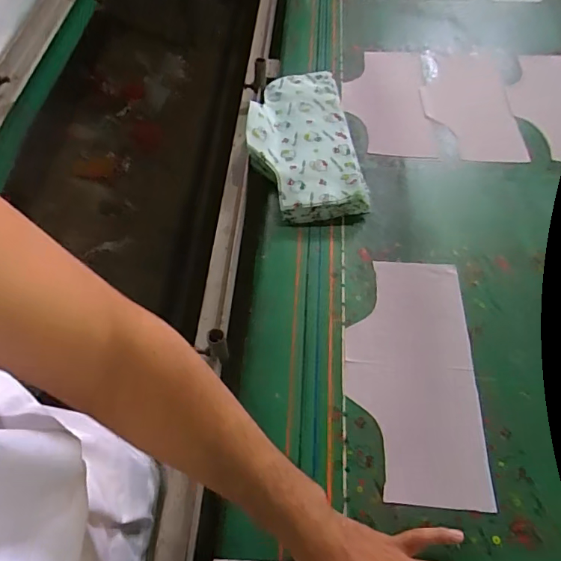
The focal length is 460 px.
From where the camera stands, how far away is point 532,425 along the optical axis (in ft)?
1.66

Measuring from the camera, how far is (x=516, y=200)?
2.233ft

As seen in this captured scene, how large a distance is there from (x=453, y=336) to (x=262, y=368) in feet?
0.79

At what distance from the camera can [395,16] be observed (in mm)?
979

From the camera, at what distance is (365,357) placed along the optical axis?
0.56 m

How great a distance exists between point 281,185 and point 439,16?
0.61m

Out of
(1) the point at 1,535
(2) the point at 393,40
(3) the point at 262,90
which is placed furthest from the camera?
(2) the point at 393,40

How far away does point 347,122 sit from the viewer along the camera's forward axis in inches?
31.31

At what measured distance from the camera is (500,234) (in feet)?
2.11

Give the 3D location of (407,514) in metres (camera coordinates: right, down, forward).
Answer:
(0.128, 0.237, 0.464)

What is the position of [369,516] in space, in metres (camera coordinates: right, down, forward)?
(0.090, 0.239, 0.464)

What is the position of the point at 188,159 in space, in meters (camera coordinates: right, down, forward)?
(-0.429, -0.561, 2.131)

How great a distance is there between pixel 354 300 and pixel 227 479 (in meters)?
0.30

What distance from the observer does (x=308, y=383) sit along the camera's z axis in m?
0.54

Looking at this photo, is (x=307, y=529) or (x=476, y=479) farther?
(x=476, y=479)

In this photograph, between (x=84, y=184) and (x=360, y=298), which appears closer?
(x=360, y=298)

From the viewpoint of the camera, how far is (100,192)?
185.6cm

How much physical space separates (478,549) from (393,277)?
32.2 cm

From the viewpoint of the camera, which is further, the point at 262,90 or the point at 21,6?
the point at 21,6

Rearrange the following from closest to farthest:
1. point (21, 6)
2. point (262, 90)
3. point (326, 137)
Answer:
point (326, 137)
point (262, 90)
point (21, 6)

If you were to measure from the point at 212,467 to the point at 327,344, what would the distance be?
0.781ft

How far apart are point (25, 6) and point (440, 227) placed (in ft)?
3.60

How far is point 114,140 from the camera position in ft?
6.85
